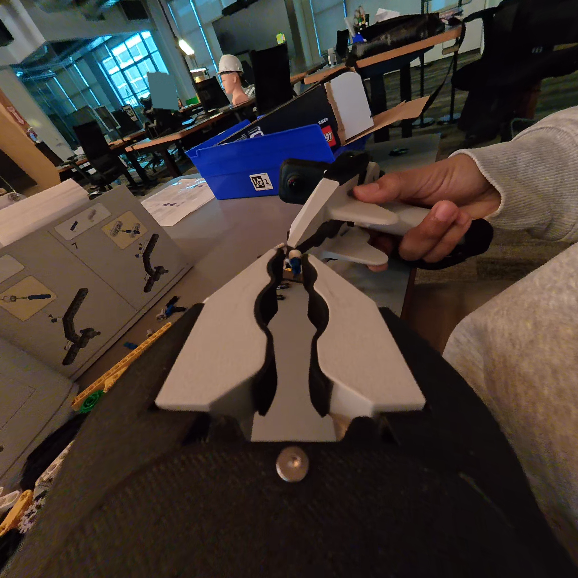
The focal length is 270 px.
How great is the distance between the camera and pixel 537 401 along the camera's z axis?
10.7 centimetres

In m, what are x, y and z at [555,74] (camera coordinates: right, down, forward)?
(1.478, -1.193, 1.408)

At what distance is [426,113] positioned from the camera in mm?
2887

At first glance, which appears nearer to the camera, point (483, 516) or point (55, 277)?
point (483, 516)

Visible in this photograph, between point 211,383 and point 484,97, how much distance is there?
7.961 ft

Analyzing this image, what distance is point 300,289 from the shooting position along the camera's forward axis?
0.906 ft

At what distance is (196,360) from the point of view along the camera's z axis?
0.250 ft

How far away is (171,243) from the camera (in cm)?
35.7

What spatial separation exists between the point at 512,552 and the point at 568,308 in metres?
0.141

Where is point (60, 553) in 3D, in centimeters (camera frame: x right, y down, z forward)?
(-3.4, 3.9, 4.3)

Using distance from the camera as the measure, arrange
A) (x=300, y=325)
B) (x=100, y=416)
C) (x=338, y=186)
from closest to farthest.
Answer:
(x=100, y=416) → (x=338, y=186) → (x=300, y=325)

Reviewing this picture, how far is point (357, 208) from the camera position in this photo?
0.179 meters

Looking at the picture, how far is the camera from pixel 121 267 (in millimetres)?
311

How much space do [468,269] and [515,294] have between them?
1.168 m

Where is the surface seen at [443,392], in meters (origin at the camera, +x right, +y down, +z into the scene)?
(0.038, 0.025, 0.067)

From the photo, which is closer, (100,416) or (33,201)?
(100,416)

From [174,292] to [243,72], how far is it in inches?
120.79

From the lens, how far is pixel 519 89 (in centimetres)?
152.8

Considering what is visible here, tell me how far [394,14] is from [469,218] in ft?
8.637

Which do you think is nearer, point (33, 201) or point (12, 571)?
point (12, 571)

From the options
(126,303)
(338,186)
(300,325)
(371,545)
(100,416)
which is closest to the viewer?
(371,545)

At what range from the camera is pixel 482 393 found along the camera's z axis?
13.0 cm

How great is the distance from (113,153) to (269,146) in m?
4.299
